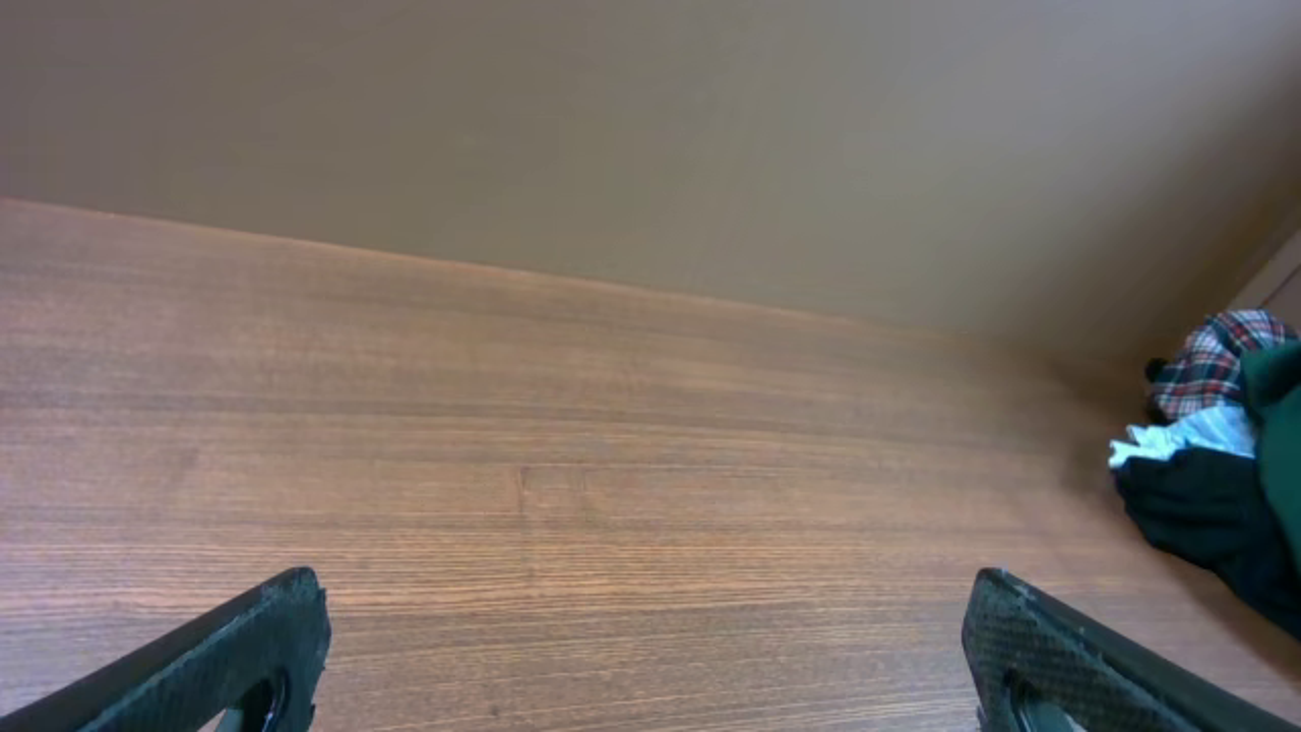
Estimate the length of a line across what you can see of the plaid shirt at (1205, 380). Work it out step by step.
Real size ≈ 14.3 cm
Edge pixels: (1173, 419), (1263, 312)
Size in the image = √((1263 − 1173)² + (419 − 312)²) = 140 px
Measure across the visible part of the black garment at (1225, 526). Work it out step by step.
Real size ≈ 7.8 cm
Edge pixels: (1200, 566), (1257, 477)
Size in the image = √((1257 − 1200)² + (566 − 477)²) = 106 px
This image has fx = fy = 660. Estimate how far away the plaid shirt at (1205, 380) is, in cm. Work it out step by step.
Depth = focal length × real size / size in the image = 660 × 14.3 / 140 = 67.4 cm
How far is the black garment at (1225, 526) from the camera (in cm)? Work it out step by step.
Depth = focal length × real size / size in the image = 660 × 7.8 / 106 = 48.6 cm
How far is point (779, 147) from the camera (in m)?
0.613
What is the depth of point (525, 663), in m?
0.278
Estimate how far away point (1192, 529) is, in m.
0.490
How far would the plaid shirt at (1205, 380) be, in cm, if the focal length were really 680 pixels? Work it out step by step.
Depth = focal length × real size / size in the image = 680 × 14.3 / 140 = 69.5 cm
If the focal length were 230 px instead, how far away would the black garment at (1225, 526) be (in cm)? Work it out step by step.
Depth = focal length × real size / size in the image = 230 × 7.8 / 106 = 16.9 cm
